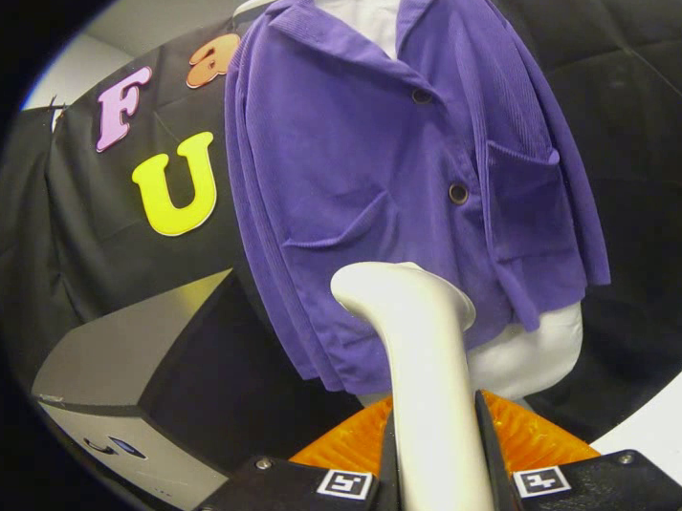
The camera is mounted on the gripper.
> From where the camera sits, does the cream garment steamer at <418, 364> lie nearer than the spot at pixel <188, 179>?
yep
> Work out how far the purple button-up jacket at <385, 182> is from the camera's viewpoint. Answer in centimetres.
Somewhere near 31.2 cm.
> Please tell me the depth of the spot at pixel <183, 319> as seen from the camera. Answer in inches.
It's about 11.9 in away.
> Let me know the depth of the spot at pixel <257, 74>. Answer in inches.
The camera is 11.9 in from the spot at pixel <257, 74>.
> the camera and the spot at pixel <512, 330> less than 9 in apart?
nope
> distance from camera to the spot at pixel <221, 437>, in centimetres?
I'd say 23.1 cm.
